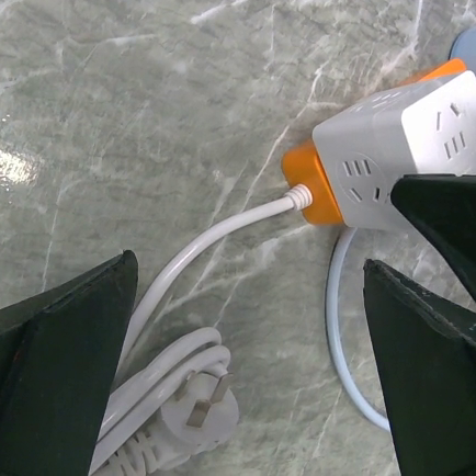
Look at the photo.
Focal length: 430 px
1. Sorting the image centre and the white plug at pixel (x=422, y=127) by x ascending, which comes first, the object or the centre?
the centre
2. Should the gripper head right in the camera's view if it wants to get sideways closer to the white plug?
yes
